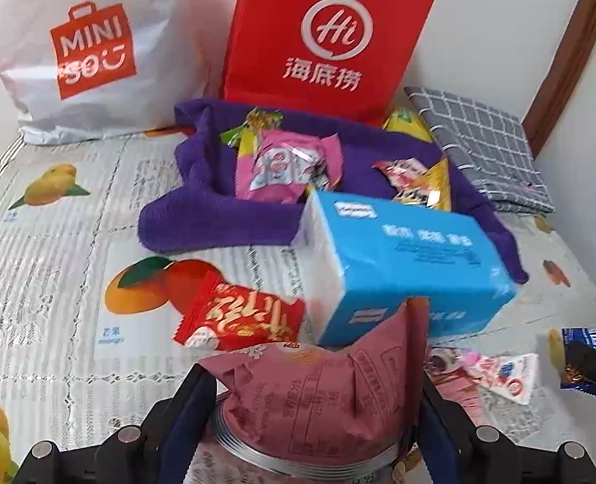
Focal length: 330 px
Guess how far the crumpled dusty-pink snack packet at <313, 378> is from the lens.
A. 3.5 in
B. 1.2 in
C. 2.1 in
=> A.
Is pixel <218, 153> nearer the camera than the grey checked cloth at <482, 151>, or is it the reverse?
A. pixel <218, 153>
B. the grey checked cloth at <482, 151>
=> A.
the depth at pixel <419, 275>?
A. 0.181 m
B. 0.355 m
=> A.
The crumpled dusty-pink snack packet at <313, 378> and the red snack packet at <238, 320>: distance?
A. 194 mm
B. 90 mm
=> B.
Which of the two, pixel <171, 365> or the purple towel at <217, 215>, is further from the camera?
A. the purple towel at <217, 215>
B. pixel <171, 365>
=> A.
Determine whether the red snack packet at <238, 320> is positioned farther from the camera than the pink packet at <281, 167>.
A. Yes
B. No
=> B.
